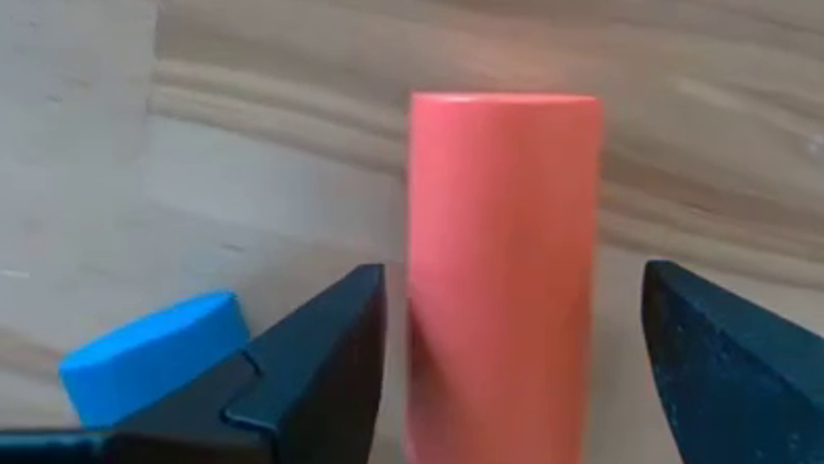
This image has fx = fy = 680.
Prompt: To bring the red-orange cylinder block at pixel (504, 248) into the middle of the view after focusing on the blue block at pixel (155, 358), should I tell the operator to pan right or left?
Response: right

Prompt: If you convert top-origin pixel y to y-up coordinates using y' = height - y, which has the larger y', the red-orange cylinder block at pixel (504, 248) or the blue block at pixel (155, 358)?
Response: the red-orange cylinder block

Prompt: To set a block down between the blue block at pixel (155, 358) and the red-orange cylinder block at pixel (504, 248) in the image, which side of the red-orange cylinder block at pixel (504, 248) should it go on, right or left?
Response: left

